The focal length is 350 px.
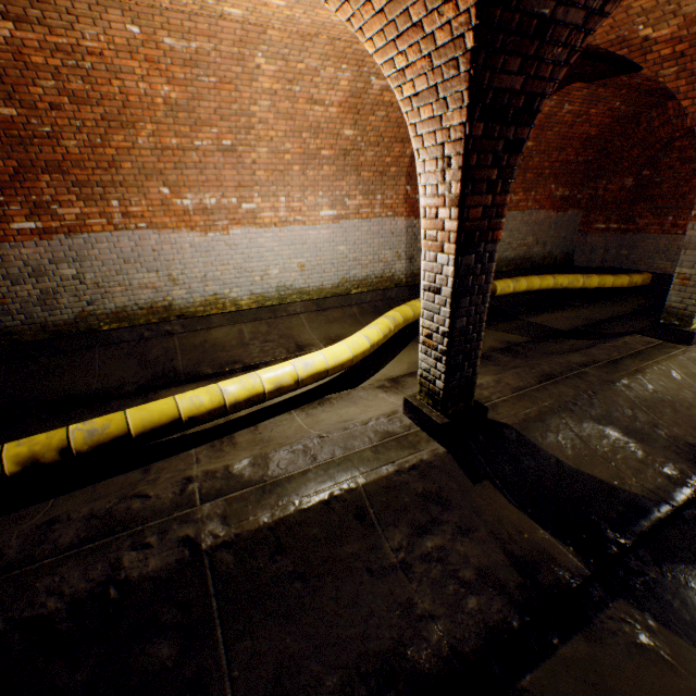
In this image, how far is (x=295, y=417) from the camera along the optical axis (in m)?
4.54

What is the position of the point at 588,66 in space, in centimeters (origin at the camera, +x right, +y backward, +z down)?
(412, -596, -481)

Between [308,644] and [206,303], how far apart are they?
19.7 feet

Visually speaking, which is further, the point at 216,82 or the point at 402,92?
the point at 216,82

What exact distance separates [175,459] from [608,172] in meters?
13.0

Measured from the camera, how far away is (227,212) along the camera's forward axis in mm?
6457

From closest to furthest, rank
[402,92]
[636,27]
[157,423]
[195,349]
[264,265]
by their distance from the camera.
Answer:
1. [402,92]
2. [157,423]
3. [636,27]
4. [195,349]
5. [264,265]

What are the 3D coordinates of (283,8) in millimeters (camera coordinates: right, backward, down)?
(-727, -3910, -3819)

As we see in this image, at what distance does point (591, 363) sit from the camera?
5.00 m

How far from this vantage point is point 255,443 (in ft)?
13.0

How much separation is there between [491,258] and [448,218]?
1.80 ft

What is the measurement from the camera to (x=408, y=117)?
285cm

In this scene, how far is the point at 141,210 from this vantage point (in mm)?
5855

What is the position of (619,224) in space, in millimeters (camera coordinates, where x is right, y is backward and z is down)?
(8284, -10625, -3769)

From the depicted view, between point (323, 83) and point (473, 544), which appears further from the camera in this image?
point (323, 83)

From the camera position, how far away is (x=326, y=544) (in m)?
2.64

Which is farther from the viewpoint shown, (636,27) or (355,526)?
(636,27)

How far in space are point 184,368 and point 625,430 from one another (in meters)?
6.35

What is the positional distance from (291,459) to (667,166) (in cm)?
1262

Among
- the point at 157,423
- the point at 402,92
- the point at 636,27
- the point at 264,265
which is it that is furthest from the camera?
the point at 264,265

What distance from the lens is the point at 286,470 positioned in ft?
10.4

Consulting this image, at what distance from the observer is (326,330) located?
7.43 metres

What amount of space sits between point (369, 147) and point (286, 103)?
1.90 metres
